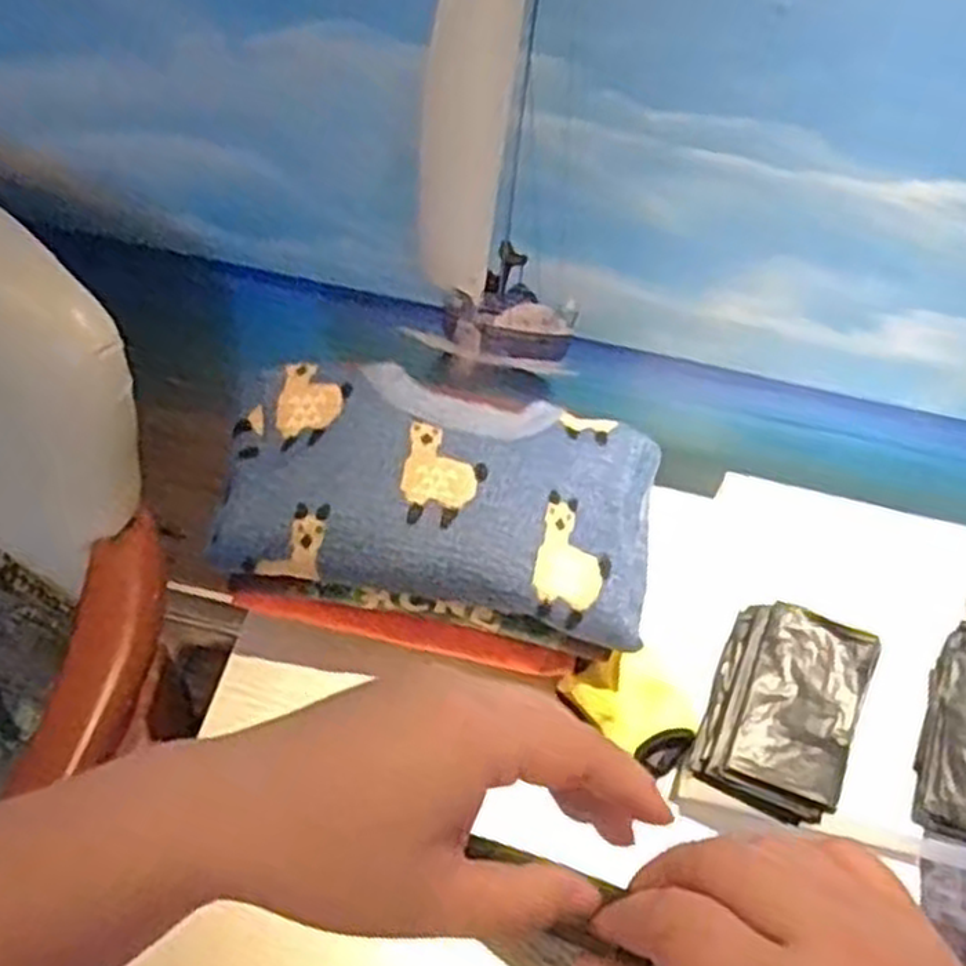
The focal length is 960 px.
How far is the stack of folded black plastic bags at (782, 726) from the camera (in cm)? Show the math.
Edge pixels: (817, 614), (754, 808)
Actual span ≈ 16.6 cm
Span in pixels = √((817 − 754)² + (808 − 614)²) = 204 px
Distance = focal length × actual span / span in pixels = 960 × 16.6 / 204 = 78.1 cm
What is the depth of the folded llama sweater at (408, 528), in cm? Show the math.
Edge pixels: (232, 458), (648, 543)
Actual span ≈ 34.6 cm
Span in pixels = √((648 − 232)² + (543 − 458)²) = 425 px
Distance = focal length × actual span / span in pixels = 960 × 34.6 / 425 = 78.2 cm
